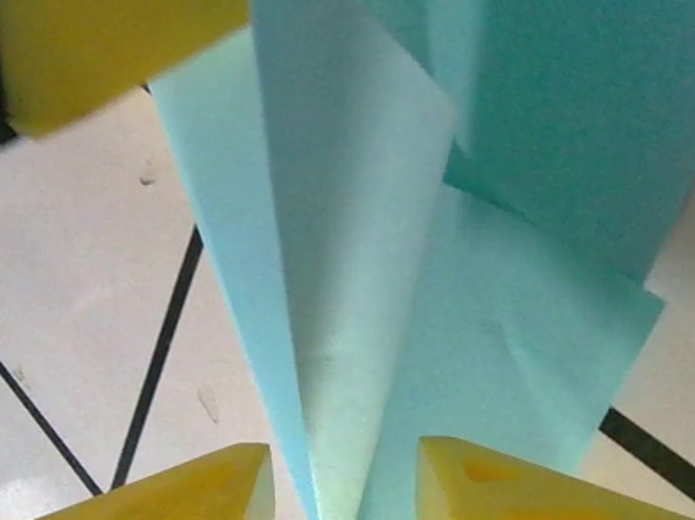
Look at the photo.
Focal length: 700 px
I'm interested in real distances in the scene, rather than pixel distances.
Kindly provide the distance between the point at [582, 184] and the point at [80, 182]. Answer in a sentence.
The straight-line distance between the point at [582, 184] and the point at [80, 182] is 4.4 inches.
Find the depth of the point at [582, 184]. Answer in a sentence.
The distance from the camera to the point at [582, 184] is 3.5 inches.
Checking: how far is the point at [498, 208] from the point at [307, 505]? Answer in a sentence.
In the real scene, the point at [498, 208] and the point at [307, 505] are separated by 2.6 inches, point to point.
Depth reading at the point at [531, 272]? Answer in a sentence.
In this image, the depth of the point at [531, 272] is roughly 3.7 inches.
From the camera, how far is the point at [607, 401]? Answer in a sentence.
From the viewpoint of this photo, the point at [607, 401] is 3.6 inches away.
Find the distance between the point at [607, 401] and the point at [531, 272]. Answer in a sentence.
The estimated distance from the point at [531, 272] to the point at [607, 401] is 0.7 inches.
